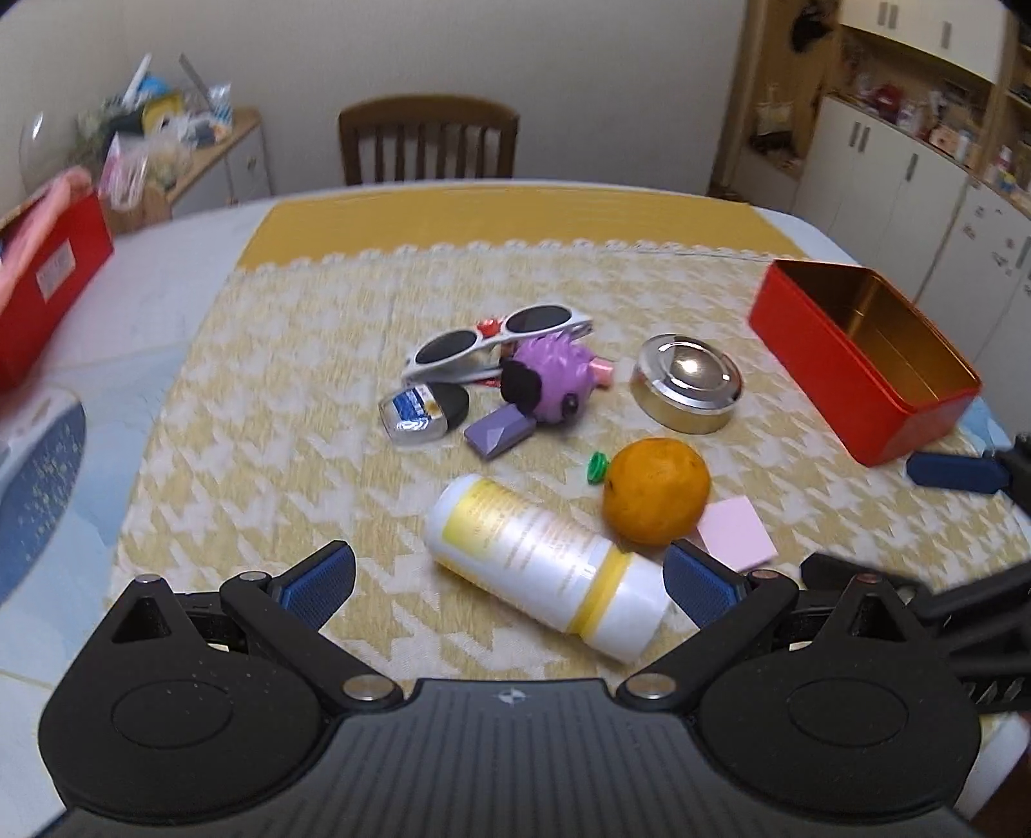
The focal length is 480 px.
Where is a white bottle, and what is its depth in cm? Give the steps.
Location: (548, 558)
Opposite edges: (522, 613), (568, 521)
Apparent size = √((568 - 522)² + (613 - 521)²) = 103 px
Physical size ≈ 4.3 cm
Distance = focal length · physical size / apparent size = 480 · 4.3 / 103 = 20.0 cm
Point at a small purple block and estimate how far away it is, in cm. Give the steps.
Location: (500, 432)
Opposite edges: (472, 448), (524, 415)
Apparent size = √((524 - 472)² + (448 - 415)²) = 62 px
Physical size ≈ 3.5 cm
Distance = focal length · physical size / apparent size = 480 · 3.5 / 62 = 27.1 cm
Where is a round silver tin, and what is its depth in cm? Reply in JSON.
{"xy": [687, 390], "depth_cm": 28.2}
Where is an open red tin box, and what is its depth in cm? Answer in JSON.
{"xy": [864, 368], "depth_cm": 26.3}
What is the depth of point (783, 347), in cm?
34.3
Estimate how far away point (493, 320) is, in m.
0.352
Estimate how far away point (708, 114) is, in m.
1.081
